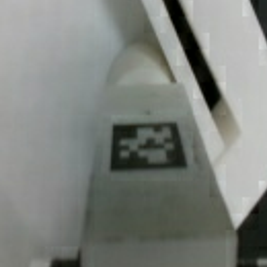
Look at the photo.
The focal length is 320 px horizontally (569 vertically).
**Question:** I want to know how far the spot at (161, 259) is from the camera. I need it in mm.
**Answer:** It's about 65mm away.

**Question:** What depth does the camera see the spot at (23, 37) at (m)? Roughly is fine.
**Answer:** Roughly 0.15m from the viewpoint.

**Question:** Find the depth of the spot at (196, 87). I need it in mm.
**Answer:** Looks like 135mm.

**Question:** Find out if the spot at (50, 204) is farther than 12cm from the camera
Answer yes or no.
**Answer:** yes

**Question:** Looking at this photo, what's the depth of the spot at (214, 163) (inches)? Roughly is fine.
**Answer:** 6in, roughly.

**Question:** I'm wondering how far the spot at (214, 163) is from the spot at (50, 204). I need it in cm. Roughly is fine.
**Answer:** I'd say 8cm.

